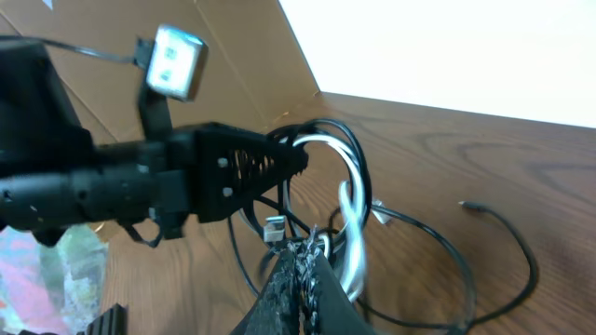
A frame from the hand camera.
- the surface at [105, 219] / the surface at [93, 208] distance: 0.4 inches
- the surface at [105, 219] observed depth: 7.9 inches
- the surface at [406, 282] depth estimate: 14.4 inches
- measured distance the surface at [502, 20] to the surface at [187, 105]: 29.3 inches
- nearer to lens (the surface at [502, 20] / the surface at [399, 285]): the surface at [399, 285]
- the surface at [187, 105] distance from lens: 33.9 inches
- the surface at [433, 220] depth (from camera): 16.5 inches
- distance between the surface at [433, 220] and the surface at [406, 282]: 4.0 inches
